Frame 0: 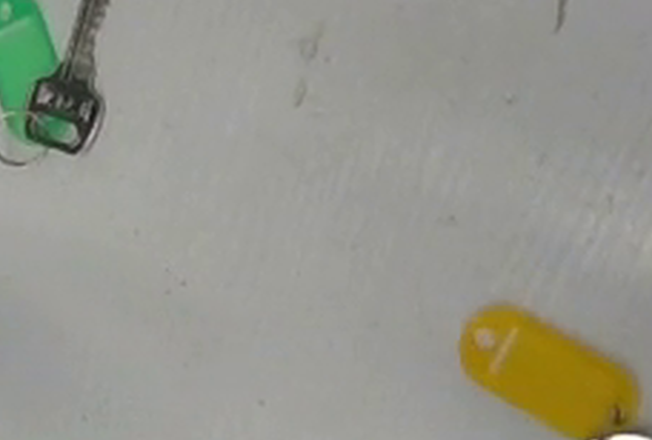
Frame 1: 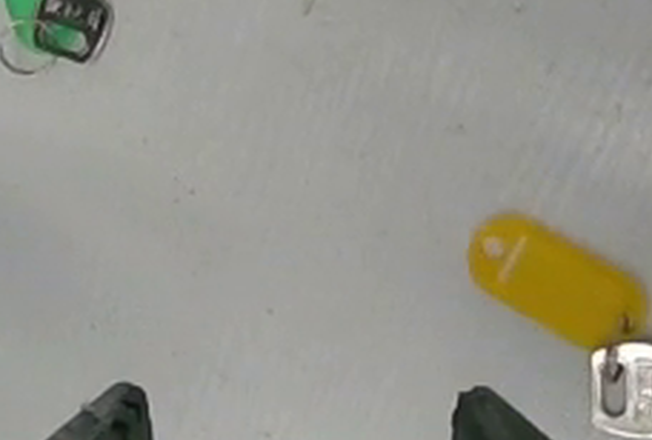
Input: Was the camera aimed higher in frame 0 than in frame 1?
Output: yes
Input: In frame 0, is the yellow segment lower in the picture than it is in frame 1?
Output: yes
